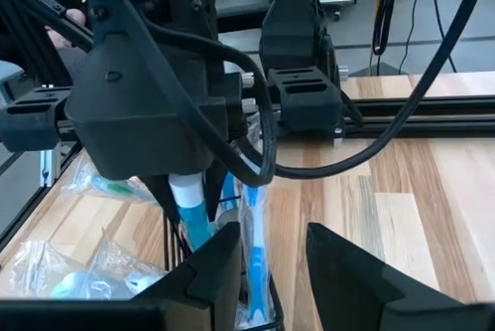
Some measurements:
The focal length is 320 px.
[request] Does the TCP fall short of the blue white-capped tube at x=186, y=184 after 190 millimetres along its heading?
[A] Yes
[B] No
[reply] [B] No
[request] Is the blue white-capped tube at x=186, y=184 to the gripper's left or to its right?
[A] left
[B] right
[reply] [A] left
